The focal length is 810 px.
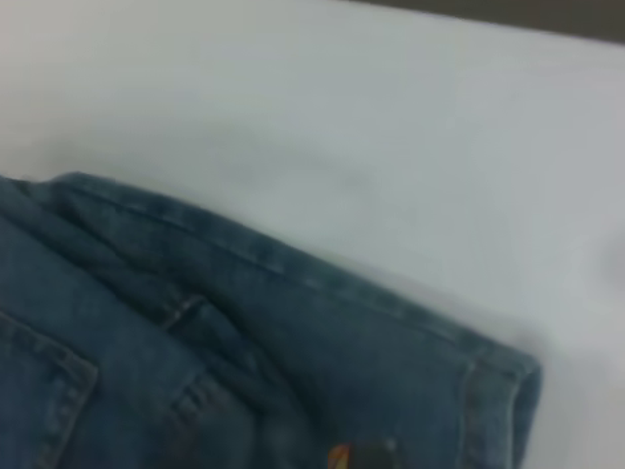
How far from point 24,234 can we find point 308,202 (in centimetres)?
13.2

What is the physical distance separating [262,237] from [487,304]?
10.2 cm

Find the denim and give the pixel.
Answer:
(61, 400)

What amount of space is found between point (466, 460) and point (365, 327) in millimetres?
68

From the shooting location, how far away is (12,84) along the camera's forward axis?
41.1 cm

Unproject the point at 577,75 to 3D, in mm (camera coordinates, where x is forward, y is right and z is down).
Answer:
(348, 110, -66)

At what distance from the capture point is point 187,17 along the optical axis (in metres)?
0.394

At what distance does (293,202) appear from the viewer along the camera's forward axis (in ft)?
1.206

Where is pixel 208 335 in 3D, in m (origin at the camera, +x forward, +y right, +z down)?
(0.351, -0.045, 0.044)

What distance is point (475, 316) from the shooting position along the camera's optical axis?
1.122ft

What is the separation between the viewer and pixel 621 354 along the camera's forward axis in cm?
31.9

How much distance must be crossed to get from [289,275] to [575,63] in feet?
0.490

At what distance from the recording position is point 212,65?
0.387 meters

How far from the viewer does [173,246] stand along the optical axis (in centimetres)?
36.7

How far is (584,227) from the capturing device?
0.338m
